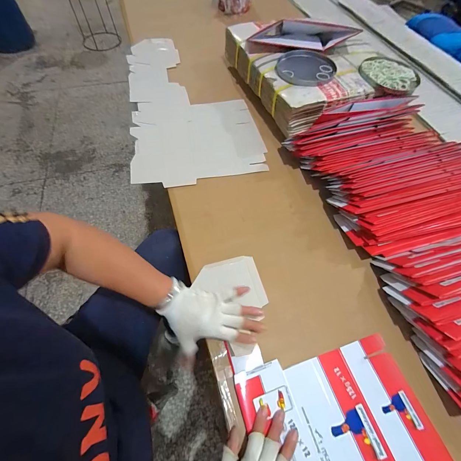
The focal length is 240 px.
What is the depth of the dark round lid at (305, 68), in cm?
69.8
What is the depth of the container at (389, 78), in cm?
70.4
